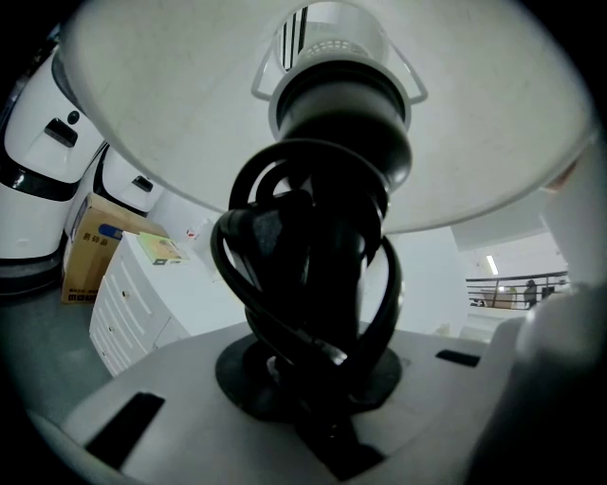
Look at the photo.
(1) What's the camera depth reading for the point at [209, 284]?
[a] 53.9 inches
[b] 25.1 inches
[c] 5.4 inches
[d] 11.7 inches
Solution: b
(2) What's the camera's distance to the point at [209, 317]?
[a] 34.3 inches
[b] 17.3 inches
[c] 67.9 inches
[d] 134.7 inches
Solution: b
(3) How far are the point at [368, 308] and the point at [183, 288] from each other?
[a] 41.6 inches
[b] 80.8 inches
[c] 156.8 inches
[d] 304.3 inches
Solution: a
(4) camera to the point at [368, 308] distance pls
[a] 35.0 inches
[b] 23.5 inches
Solution: a
(5) How far off is the point at [183, 288] from whoever took this picture?
[a] 8.4 inches
[b] 17.7 inches
Solution: b
(6) The point at [210, 270] closer than 75 inches to the lens?
[a] No
[b] Yes
Solution: b
(7) As seen in the photo, which lies farther from the camera: the point at [179, 324] or the point at [205, 266]?
[a] the point at [205, 266]
[b] the point at [179, 324]
Solution: a
